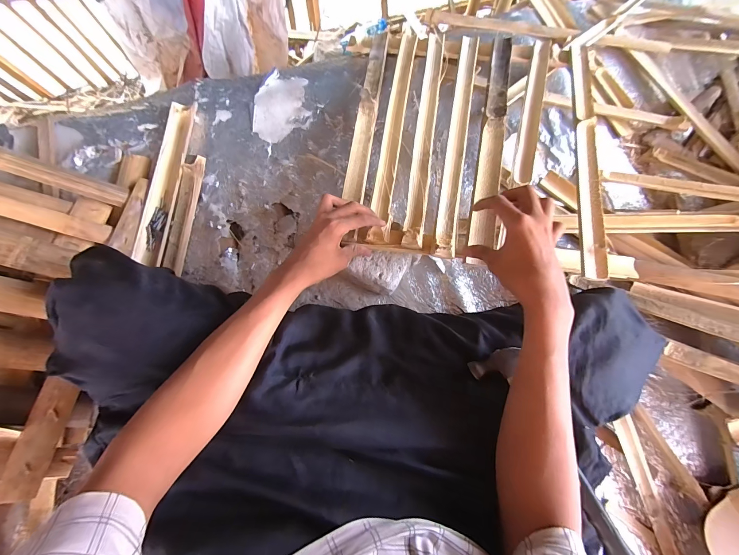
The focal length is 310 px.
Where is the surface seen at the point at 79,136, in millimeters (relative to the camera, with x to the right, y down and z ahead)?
(-586, -285, 631)

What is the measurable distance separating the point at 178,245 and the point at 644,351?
0.769m

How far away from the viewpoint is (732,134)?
2.003ft

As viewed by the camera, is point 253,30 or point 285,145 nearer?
point 285,145

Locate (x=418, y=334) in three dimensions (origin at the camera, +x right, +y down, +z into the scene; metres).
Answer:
(0.076, 0.088, 0.486)

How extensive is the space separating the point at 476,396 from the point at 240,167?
0.604 meters

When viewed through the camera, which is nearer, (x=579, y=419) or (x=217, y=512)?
(x=217, y=512)

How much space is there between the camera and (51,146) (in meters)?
0.617

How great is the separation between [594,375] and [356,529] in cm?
34.5

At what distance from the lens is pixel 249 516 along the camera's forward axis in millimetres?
343

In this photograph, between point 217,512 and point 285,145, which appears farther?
point 285,145

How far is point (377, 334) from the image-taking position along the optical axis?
19.00 inches

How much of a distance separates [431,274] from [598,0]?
2.438 feet

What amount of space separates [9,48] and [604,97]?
1.960 m

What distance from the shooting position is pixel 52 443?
44.6 cm

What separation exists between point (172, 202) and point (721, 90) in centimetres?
111.2

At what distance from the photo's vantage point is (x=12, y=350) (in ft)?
1.469

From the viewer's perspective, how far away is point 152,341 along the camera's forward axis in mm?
391

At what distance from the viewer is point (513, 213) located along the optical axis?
14.90 inches

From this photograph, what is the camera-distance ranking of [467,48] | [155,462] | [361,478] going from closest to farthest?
1. [155,462]
2. [361,478]
3. [467,48]

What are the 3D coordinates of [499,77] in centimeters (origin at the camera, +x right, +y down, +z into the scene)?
(25.6, -39.3, 61.2)

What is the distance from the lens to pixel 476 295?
587 mm

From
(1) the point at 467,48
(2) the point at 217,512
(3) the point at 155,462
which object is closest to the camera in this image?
(3) the point at 155,462
